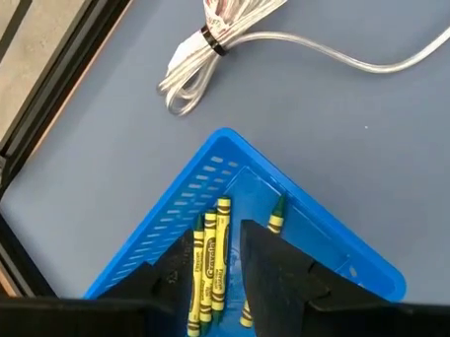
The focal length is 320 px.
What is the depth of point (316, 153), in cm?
19.8
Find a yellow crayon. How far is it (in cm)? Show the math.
Pixel: (218, 295)
Endpoints: (217, 320), (224, 196)
Size in pixels = sqrt((224 - 217)**2 + (320 - 196)**2) = 124 px
Actual size ~ 8.7 cm
Depth = focal length * actual size / size in pixels = 320 * 8.7 / 124 = 22.5 cm
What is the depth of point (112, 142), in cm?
26.0
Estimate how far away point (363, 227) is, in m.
0.189
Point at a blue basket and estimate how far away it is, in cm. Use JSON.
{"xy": [229, 170], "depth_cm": 20.7}
